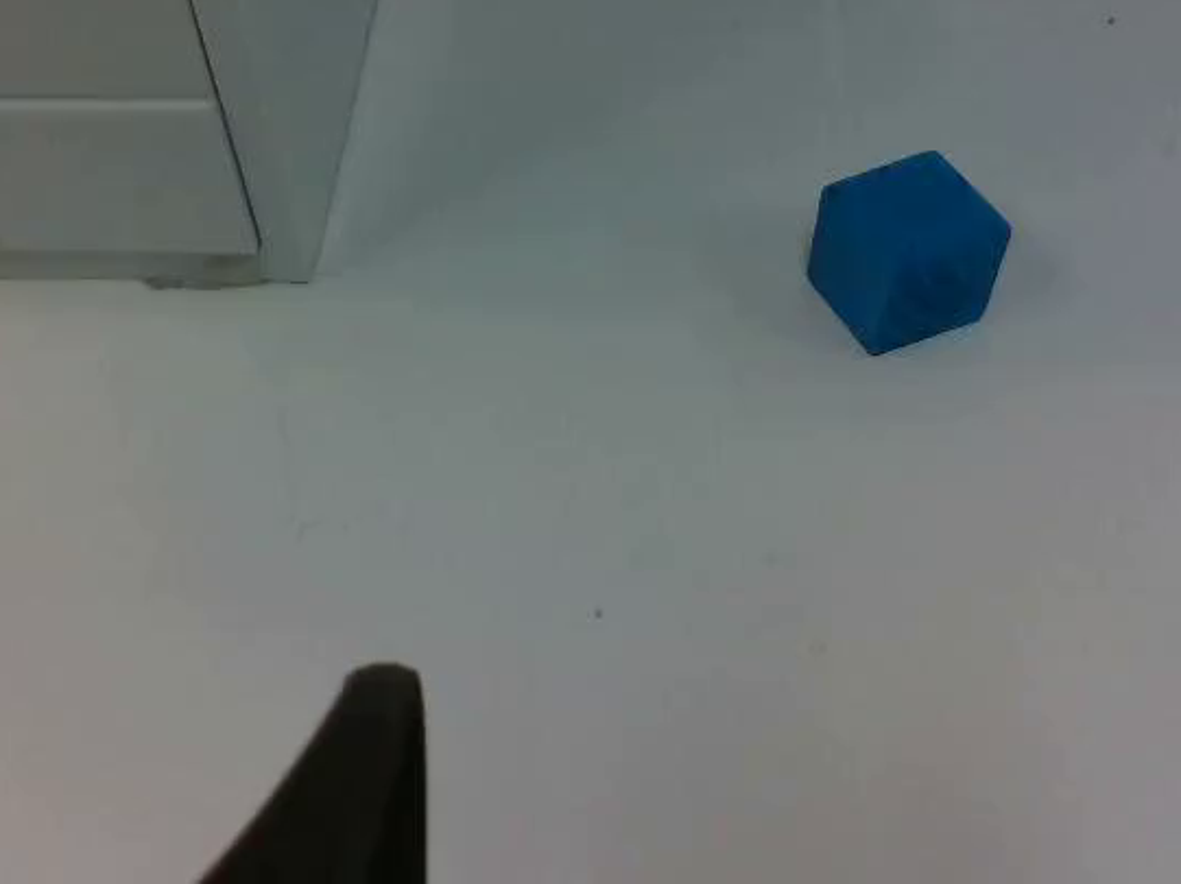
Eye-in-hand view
- Would you say the blue block is wider than 7 inches? Answer yes or no.
- No.
